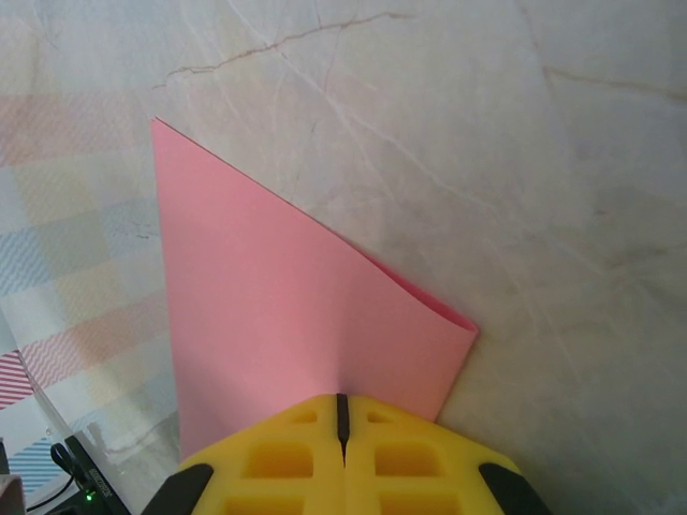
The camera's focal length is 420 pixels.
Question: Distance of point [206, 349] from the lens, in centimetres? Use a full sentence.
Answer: Seen from the camera, point [206, 349] lies at a depth of 13.7 cm.

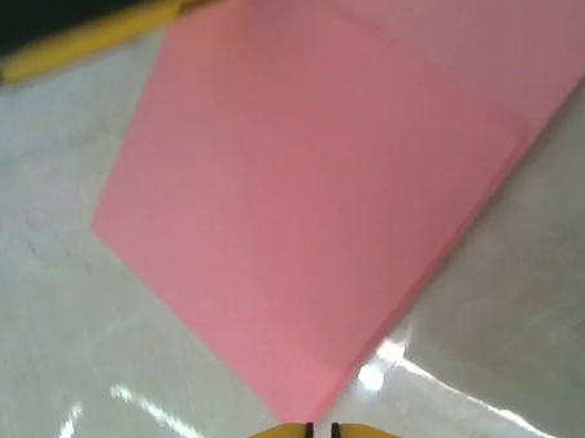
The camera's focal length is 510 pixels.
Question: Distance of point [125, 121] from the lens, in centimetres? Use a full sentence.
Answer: Seen from the camera, point [125, 121] lies at a depth of 15.1 cm.

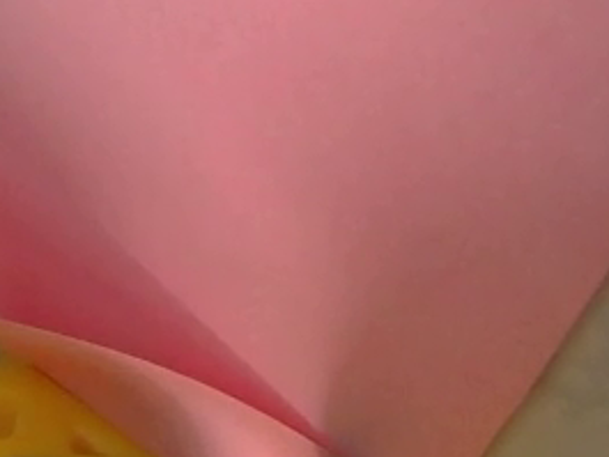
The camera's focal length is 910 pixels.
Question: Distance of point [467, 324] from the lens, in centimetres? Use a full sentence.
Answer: Seen from the camera, point [467, 324] lies at a depth of 7.4 cm.

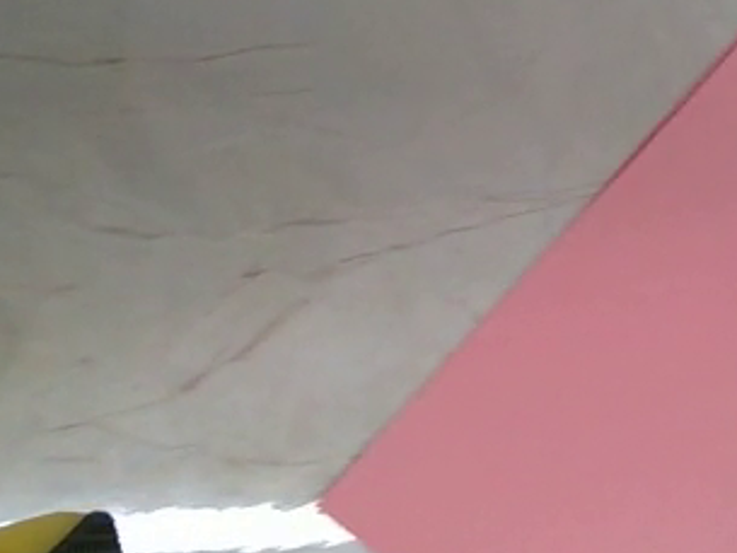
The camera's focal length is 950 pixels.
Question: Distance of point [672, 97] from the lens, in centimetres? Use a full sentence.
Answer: Seen from the camera, point [672, 97] lies at a depth of 15.8 cm.

